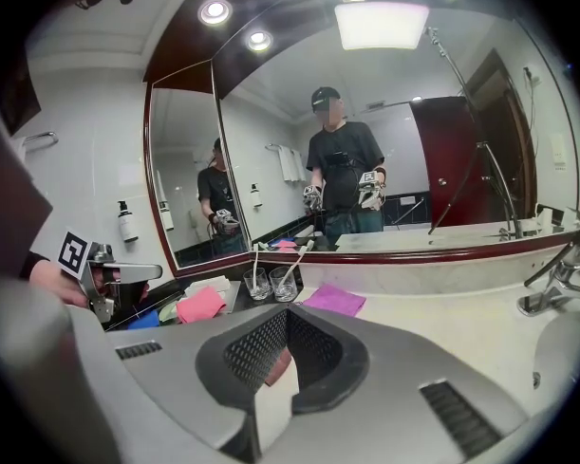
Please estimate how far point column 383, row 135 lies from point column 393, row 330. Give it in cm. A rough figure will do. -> About 255 centimeters.
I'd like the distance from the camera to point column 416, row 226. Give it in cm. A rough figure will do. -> About 185 centimeters.
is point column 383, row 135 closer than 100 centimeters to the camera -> No.
